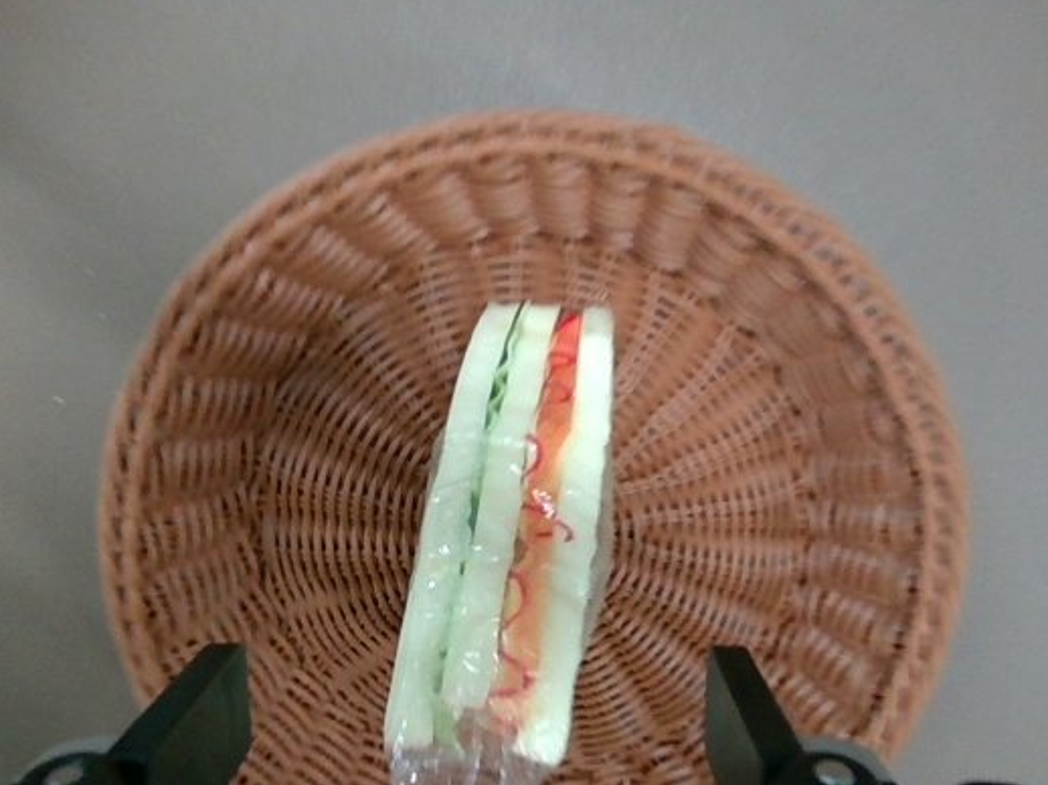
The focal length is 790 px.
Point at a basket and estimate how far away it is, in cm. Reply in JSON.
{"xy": [790, 508], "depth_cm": 30.5}
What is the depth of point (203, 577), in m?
0.291
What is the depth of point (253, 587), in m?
0.308
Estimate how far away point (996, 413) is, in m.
0.318
